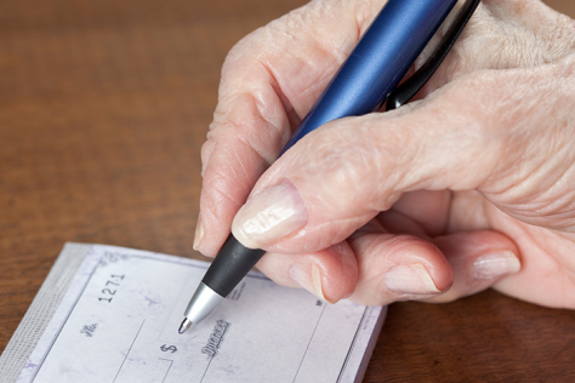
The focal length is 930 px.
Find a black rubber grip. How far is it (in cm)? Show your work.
Position in the image: (231, 266)
Edge pixels: (211, 287), (246, 247)
Size in the image = sqrt((246 - 211)^2 + (287 - 247)^2) = 53 px
True size: about 1.2 cm
Depth = focal length * true size / size in the image = 930 * 1.2 / 53 = 21.1 cm
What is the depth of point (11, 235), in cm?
24.4
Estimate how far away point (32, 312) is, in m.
0.22
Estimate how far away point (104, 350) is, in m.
0.21
